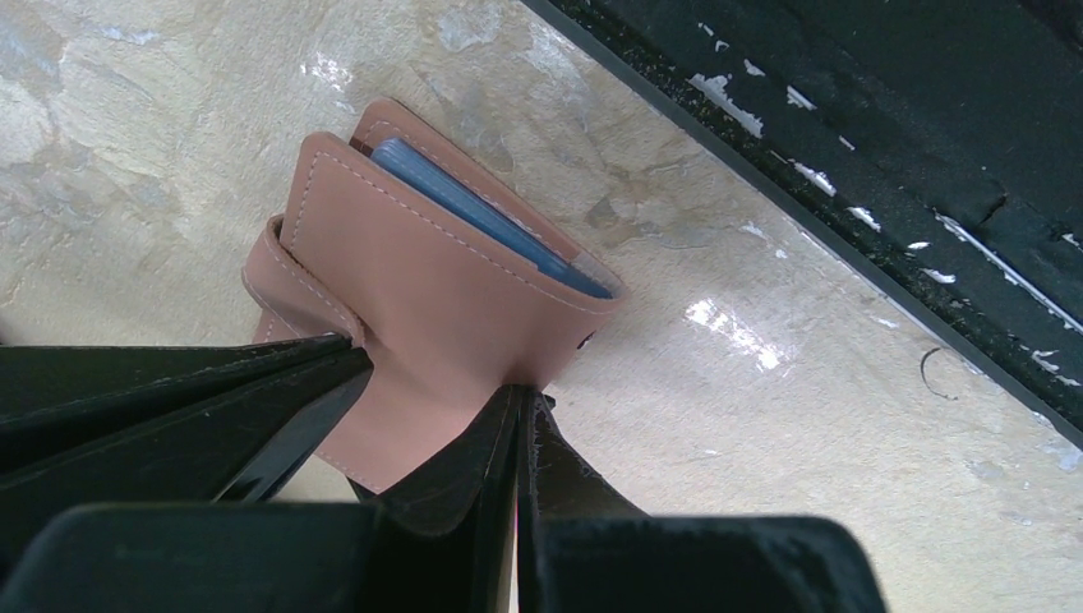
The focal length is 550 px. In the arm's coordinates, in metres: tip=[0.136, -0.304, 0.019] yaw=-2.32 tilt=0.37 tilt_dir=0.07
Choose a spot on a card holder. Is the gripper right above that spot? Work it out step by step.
Card holder: at (371, 267)
Going straight down, the gripper lands at: (534, 371)
Gap right in the picture ≈ -0.037 m
Gap up in the picture ≈ 0.037 m
Picture right, in the arm's axes = (cos(yaw), sin(yaw)) = (cos(-2.32), sin(-2.32)) = (-0.681, -0.732)
Picture up, in the arm's axes = (-sin(yaw), cos(yaw)) = (0.732, -0.681)
Move = gap right × picture right + gap up × picture up = -0.037 × (-0.681, -0.732) + 0.037 × (0.732, -0.681) = (0.052, 0.002) m
New position = tip + move = (0.136, -0.304) + (0.052, 0.002) = (0.188, -0.302) m
Distance to move = √(0.052² + 0.002²) = 0.052 m
Lined up (within 0.02 m)? 0.052 ≥ 0.02, so no
